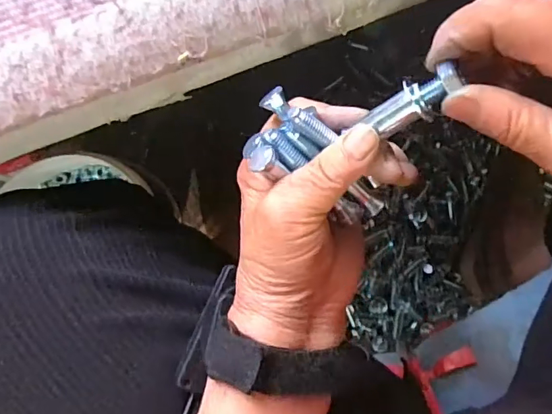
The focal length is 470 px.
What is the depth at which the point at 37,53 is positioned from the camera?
0.239m

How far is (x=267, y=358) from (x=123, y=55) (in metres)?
0.167

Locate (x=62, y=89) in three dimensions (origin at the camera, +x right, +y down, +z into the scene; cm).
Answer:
(-11.1, -6.3, 24.4)

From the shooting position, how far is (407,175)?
0.724 ft

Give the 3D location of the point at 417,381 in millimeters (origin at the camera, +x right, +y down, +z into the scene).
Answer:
(116, 138, 398)

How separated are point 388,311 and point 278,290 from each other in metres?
0.477

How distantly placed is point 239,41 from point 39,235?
0.212 metres

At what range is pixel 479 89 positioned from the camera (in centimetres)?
17.8

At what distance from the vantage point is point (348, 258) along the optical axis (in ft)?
0.821

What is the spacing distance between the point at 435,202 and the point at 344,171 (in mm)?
487

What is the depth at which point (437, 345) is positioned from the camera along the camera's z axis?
42.7 centimetres

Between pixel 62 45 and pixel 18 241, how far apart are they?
0.155 m

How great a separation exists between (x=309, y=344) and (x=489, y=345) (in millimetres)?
231

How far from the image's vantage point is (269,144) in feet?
0.702

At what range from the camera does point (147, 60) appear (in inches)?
9.58

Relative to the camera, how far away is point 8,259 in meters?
0.326

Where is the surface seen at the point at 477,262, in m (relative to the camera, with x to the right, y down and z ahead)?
(0.270, 0.070, 0.631)

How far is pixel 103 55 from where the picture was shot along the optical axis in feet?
0.787
